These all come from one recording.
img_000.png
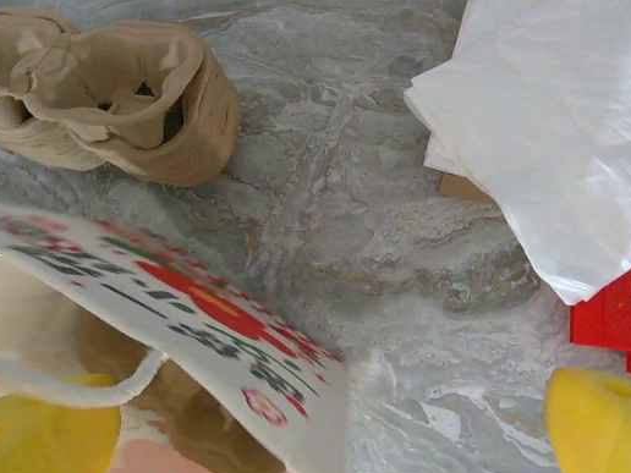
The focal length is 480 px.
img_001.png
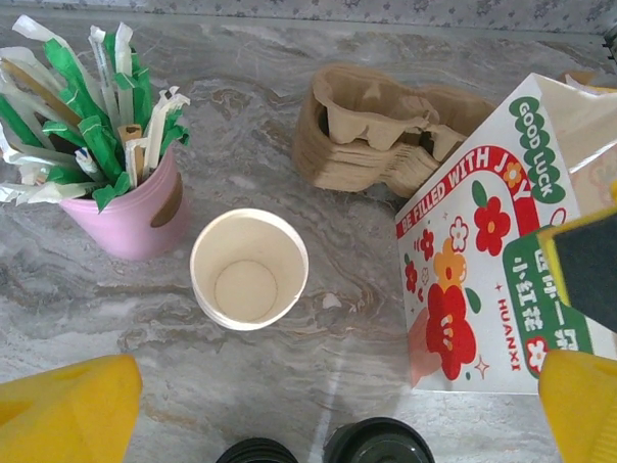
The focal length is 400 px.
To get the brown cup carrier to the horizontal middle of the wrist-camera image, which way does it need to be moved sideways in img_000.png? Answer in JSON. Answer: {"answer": "right"}
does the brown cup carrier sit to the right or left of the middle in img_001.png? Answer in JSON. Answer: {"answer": "right"}
